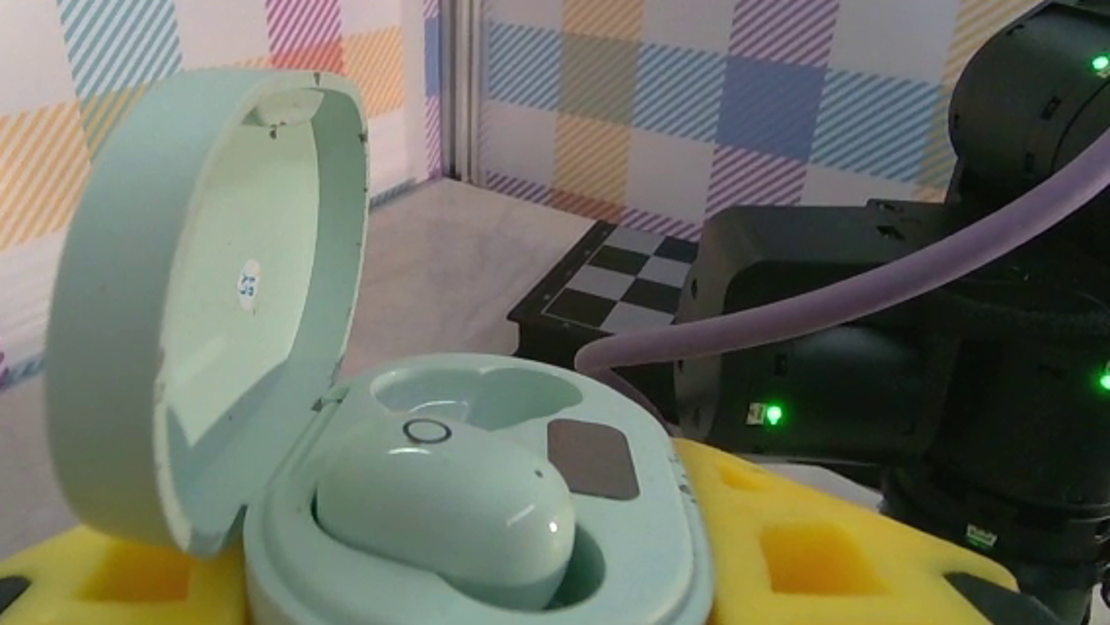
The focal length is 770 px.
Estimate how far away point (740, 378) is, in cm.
19.5
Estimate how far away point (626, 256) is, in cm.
59.4
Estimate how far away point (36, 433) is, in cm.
46.1
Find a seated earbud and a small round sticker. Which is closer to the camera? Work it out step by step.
Seated earbud: pixel (448, 509), depth: about 5.7 cm
Small round sticker: pixel (248, 289), depth: about 8.5 cm
Depths: 5.7 < 8.5
Closer to the camera: seated earbud
